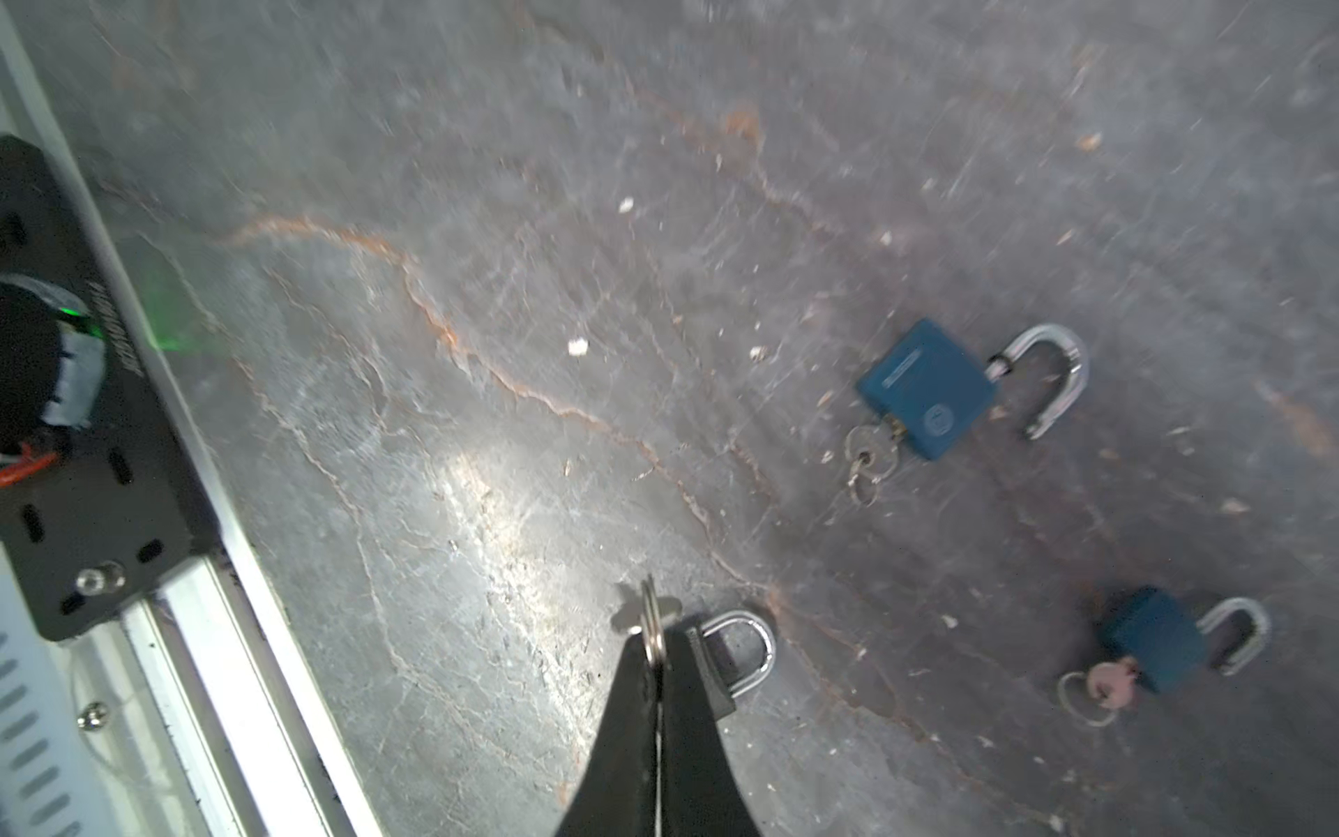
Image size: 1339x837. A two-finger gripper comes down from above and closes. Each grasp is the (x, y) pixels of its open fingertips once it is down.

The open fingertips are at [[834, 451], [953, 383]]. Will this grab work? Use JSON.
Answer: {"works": false, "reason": "finger_hits_object"}

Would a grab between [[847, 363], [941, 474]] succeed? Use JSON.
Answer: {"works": true}

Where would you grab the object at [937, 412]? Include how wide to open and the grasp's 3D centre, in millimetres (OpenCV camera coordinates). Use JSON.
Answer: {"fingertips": [[845, 351], [962, 469]], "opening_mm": 60, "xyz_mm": [94, 3, 181]}

